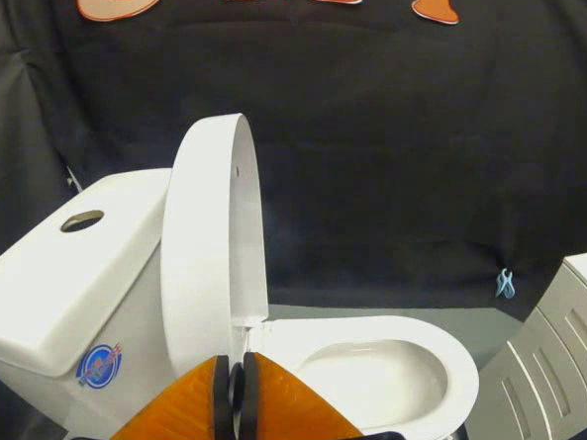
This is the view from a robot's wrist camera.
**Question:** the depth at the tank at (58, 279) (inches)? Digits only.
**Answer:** 8.0

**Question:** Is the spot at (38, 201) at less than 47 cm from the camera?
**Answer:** No

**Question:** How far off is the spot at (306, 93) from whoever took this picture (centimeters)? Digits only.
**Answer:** 83.5

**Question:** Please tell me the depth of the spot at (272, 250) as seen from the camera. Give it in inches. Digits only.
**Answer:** 45.0

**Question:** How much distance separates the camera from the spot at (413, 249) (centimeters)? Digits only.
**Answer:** 114.9

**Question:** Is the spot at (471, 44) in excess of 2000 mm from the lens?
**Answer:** No

